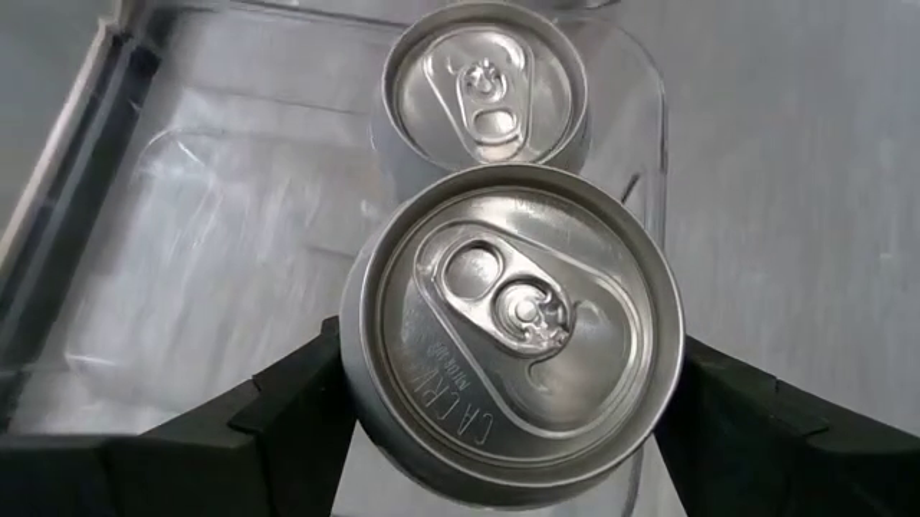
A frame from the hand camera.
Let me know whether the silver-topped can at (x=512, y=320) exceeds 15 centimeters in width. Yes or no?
No
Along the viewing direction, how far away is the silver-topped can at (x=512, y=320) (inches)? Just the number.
3.2
